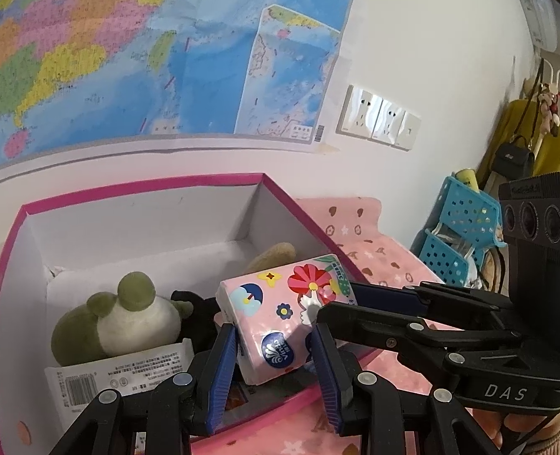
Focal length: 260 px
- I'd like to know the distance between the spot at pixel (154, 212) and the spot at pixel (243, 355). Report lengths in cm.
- ~21.0 cm
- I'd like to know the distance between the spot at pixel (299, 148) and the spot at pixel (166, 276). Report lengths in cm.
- ~25.6 cm
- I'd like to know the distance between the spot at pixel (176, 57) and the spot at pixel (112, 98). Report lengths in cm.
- ~7.7 cm
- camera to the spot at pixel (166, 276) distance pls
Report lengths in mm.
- ~270 mm
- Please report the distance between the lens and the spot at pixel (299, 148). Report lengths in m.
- ~0.374 m
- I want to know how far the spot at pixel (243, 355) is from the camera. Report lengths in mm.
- ~103 mm
